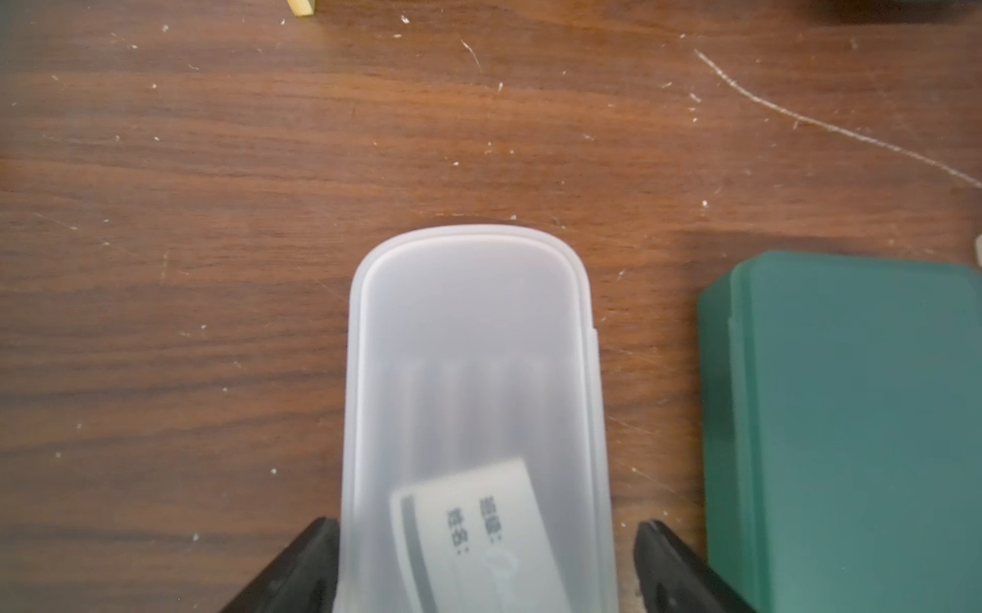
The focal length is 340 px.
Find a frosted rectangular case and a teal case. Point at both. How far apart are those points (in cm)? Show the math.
Frosted rectangular case: pixel (475, 407), depth ≈ 10.6 cm
Teal case: pixel (840, 346), depth ≈ 9.8 cm
Offset across the image ≈ 10.6 cm
Depth offset = 10.6 − 9.8 = 0.8 cm
Total distance = √(offset across the image² + depth offset²) = √(10.6² + 0.8²) = 10.6 cm
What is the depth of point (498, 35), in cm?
14.2
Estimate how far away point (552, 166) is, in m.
0.132
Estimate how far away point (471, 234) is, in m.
0.118
